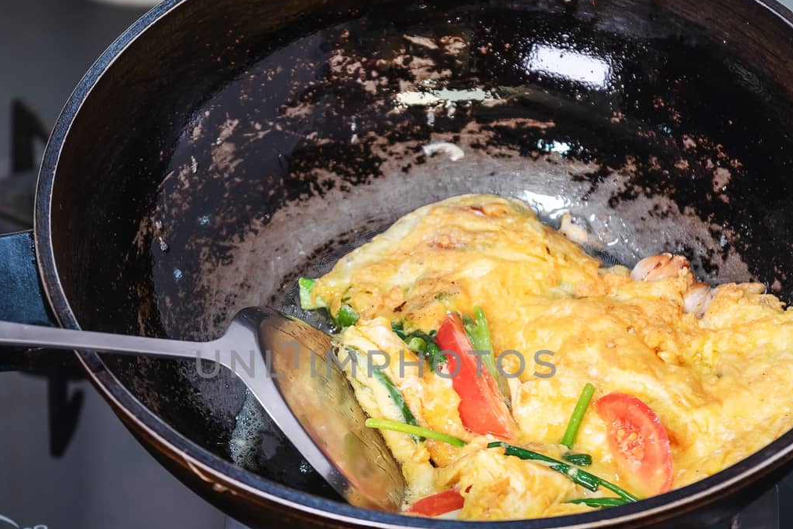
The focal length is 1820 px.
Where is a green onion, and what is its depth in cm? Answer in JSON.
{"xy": [566, 470], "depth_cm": 65.2}
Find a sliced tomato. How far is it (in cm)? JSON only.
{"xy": [473, 383], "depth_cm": 69.4}
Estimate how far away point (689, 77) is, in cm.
71.5
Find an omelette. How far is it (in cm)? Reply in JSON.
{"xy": [554, 364], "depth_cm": 69.9}
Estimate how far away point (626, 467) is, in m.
0.668
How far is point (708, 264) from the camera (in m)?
0.737
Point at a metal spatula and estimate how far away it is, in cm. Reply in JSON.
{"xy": [262, 365], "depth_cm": 63.4}
